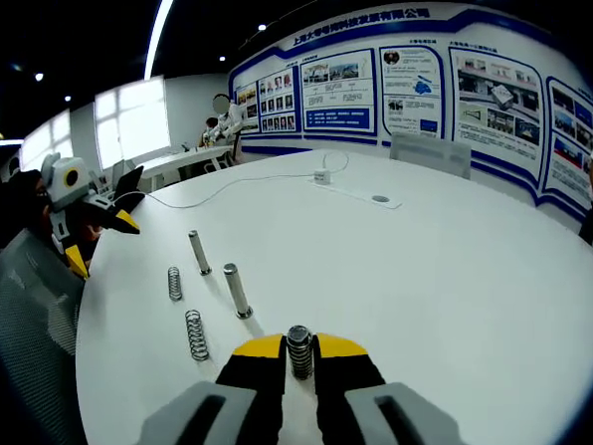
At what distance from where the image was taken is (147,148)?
135.66 inches

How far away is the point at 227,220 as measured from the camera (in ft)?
1.259

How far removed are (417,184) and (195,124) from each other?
189.07 inches

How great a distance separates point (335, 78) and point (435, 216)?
2515mm

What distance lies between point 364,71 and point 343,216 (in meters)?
2.311

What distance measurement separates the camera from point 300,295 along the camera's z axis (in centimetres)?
20.7

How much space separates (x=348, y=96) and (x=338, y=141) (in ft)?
2.064

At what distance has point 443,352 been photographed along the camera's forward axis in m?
0.121

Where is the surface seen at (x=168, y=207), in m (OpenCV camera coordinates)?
(-0.344, -0.045, 0.490)

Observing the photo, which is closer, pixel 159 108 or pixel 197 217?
pixel 197 217

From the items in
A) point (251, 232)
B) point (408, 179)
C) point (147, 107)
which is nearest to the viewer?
point (251, 232)

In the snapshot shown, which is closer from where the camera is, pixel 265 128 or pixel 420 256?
pixel 420 256

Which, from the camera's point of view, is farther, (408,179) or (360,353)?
(408,179)

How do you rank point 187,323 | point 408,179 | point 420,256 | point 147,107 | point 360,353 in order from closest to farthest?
point 360,353, point 187,323, point 420,256, point 408,179, point 147,107

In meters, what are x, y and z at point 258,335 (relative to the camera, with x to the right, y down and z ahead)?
(-0.034, 0.099, 0.163)

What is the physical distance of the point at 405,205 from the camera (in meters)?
0.406

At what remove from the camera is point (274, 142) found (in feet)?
11.702

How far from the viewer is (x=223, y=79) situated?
3.946 metres

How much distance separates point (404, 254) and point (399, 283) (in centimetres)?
6.2

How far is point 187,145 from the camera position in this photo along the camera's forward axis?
2968 mm

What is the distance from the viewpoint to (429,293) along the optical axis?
0.188 meters

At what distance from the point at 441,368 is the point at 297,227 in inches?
11.09

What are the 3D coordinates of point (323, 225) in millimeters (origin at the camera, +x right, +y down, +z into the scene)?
(45, 5, 341)
